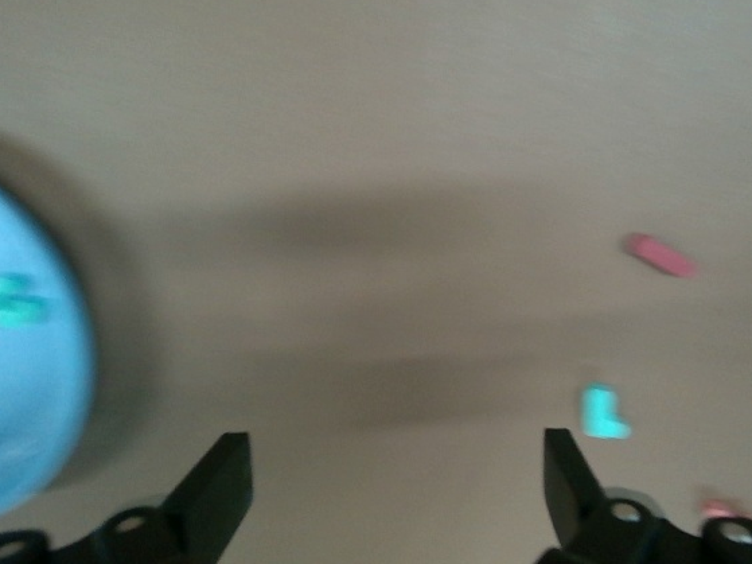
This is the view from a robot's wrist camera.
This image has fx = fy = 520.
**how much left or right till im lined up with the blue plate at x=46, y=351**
Roughly 17.7 centimetres left for the blue plate at x=46, y=351.

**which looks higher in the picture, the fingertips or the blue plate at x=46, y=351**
In the picture, the blue plate at x=46, y=351 appears higher than the fingertips.

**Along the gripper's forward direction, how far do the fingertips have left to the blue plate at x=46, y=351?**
Looks like 8.7 centimetres.

